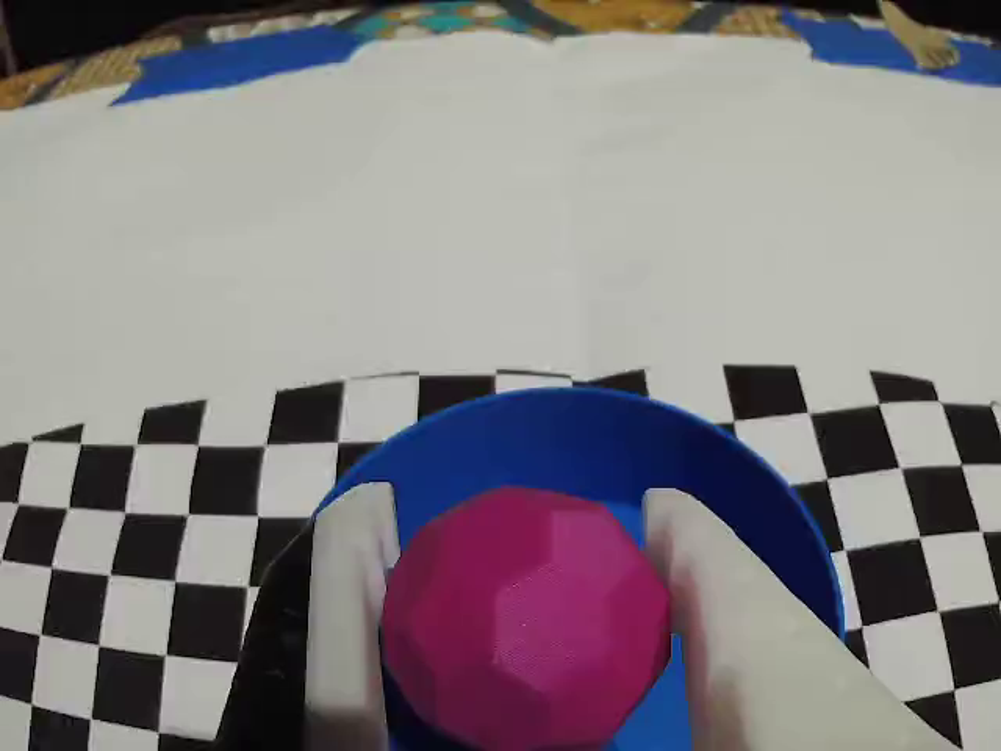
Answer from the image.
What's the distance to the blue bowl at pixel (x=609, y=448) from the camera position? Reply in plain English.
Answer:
7.3 inches, roughly.
